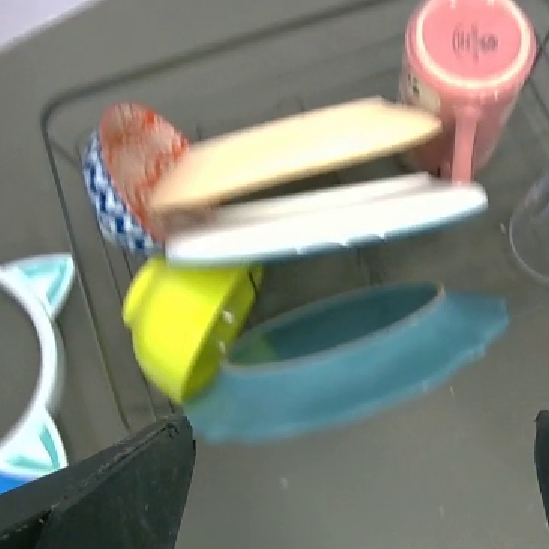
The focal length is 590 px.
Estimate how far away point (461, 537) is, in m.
0.438
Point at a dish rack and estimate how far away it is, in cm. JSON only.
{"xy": [335, 56], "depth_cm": 53.5}
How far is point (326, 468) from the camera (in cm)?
44.8
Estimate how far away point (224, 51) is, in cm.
53.4
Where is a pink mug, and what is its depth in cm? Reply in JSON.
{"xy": [471, 41], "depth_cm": 37.7}
